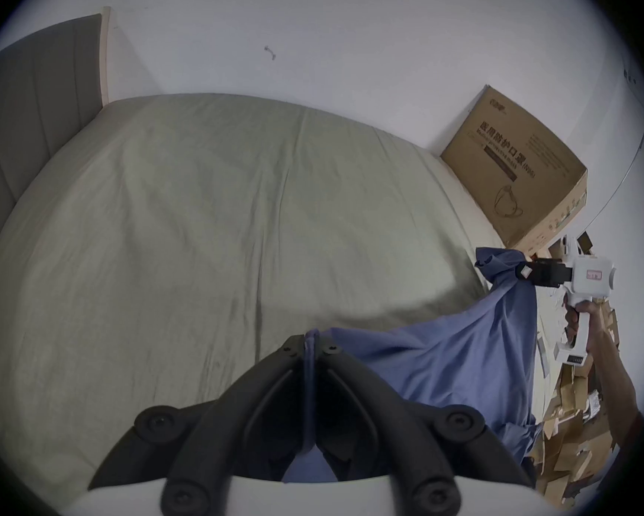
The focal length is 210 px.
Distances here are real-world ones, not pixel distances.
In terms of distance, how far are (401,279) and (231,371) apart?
0.256 meters

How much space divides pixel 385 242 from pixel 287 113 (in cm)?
48.0

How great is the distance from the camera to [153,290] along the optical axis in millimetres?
170

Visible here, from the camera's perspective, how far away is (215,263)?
21.4 centimetres

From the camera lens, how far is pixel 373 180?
1.449ft

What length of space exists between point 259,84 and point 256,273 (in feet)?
2.184

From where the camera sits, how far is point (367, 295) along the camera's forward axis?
0.265m

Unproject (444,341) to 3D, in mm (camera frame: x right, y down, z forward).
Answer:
(167, 114, 245)

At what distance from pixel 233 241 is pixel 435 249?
0.362 m

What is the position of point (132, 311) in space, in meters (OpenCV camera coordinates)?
(-0.187, 0.056, 0.149)

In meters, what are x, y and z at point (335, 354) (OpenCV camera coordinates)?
(0.006, 0.042, 0.085)

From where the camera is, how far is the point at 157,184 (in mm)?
236

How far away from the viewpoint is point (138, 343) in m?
0.138

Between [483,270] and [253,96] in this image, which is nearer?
[483,270]

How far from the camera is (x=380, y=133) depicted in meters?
0.706

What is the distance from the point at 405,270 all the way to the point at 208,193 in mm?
318

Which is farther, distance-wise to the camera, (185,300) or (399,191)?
(399,191)

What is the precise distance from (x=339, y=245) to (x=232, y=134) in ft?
1.069

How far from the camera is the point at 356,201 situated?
371 mm

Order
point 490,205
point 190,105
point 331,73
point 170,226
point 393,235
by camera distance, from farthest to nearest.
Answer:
point 490,205, point 331,73, point 190,105, point 393,235, point 170,226

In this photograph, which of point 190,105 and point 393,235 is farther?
point 190,105

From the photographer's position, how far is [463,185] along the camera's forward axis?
2.583ft

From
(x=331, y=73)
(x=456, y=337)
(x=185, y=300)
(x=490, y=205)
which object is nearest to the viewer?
(x=185, y=300)
